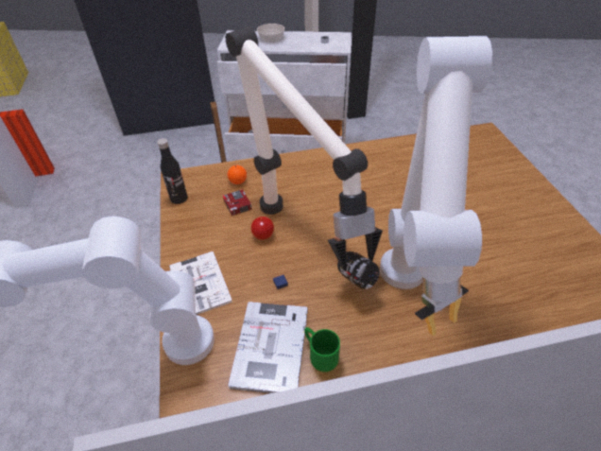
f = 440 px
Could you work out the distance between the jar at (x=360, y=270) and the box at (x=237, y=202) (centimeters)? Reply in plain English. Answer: As the crow flies, the jar at (x=360, y=270) to the box at (x=237, y=202) is 52.4 cm.
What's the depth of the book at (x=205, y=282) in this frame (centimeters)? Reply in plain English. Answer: The camera sees the book at (x=205, y=282) at a depth of 122.1 cm.
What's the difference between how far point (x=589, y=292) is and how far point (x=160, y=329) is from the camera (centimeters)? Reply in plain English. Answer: The depth gap between point (x=160, y=329) and the farther point (x=589, y=292) is 23.2 cm.
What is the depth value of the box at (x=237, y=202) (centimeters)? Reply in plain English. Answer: Measured from the camera, the box at (x=237, y=202) is 142.3 cm away.
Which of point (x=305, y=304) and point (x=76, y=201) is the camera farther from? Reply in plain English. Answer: In terms of distance to the camera, between point (x=305, y=304) and point (x=76, y=201) the larger belongs to point (x=76, y=201).
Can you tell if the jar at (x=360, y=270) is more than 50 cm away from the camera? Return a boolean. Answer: true
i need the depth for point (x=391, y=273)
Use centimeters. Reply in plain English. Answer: From where the picture was taken, point (x=391, y=273) is about 119.6 cm away.
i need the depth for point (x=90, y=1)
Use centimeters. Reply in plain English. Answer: From where the picture was taken, point (x=90, y=1) is about 244.4 cm away.
